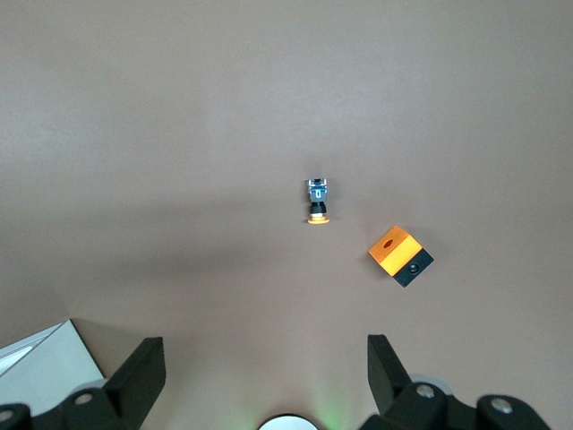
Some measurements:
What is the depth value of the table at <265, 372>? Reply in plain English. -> Its depth is about 27.8 in.
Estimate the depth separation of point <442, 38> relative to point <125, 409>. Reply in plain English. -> 18.2 in more distance.
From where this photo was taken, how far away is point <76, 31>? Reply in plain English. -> Somewhere near 21.9 in.
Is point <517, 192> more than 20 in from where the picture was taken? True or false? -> True
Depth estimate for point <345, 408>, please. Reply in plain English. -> Approximately 28.9 in.
